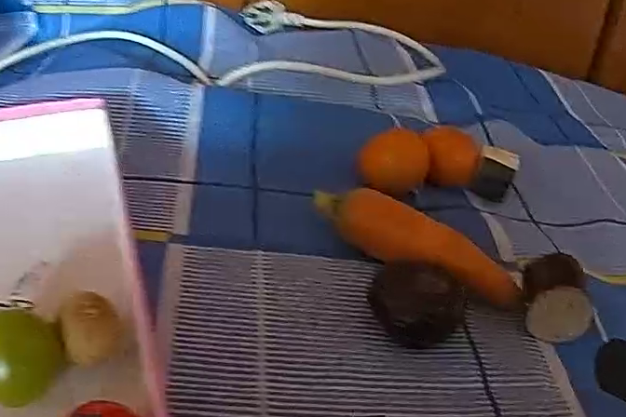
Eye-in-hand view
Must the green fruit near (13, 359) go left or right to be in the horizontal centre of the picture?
Right

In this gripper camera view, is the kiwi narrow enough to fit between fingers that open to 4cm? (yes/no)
Yes

